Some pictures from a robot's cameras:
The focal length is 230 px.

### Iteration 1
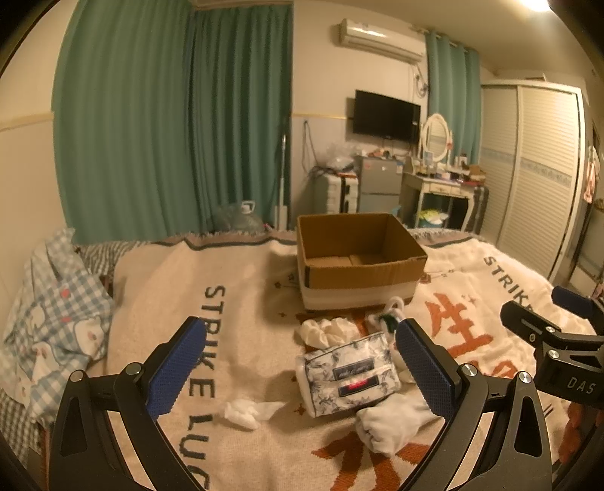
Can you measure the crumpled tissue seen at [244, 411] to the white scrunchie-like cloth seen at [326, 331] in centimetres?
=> Looks like 17.0 centimetres.
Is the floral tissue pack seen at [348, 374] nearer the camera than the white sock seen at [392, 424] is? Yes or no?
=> no

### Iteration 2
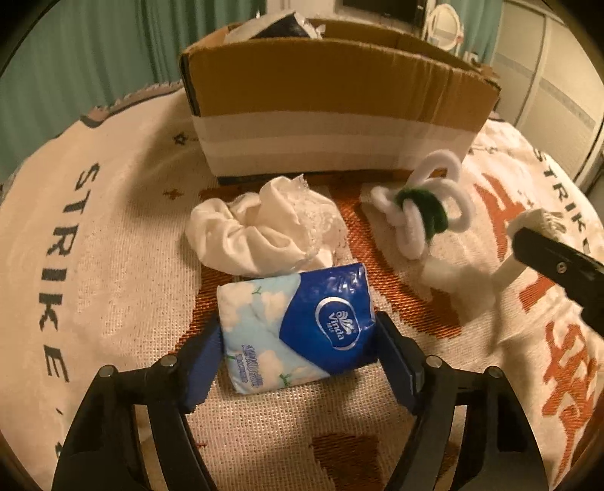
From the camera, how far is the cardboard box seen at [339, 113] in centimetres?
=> Looks like 10.9 centimetres.
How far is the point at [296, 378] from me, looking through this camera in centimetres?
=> Close to 9.4 centimetres.
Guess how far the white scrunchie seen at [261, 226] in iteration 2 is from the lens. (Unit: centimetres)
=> The white scrunchie seen at [261, 226] in iteration 2 sits about 11.0 centimetres away.
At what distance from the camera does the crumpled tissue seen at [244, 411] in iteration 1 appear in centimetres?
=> Approximately 22.9 centimetres.
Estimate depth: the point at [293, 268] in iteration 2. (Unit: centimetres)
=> Its depth is about 10.6 centimetres.
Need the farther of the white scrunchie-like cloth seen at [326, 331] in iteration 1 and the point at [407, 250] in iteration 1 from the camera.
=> The point at [407, 250] in iteration 1 lies farther out.
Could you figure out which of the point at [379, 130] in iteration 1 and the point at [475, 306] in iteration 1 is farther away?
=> The point at [379, 130] in iteration 1 is the farther one.
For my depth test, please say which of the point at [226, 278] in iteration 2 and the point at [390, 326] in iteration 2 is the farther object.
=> Probably the point at [226, 278] in iteration 2.
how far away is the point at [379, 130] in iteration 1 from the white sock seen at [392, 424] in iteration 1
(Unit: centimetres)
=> I get 222.2 centimetres.
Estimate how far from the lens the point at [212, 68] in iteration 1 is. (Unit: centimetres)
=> It's roughly 148.4 centimetres from the lens.
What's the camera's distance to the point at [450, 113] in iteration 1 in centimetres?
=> Looks like 172.9 centimetres.
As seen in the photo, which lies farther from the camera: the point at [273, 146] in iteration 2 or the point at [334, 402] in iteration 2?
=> The point at [273, 146] in iteration 2 is deeper.
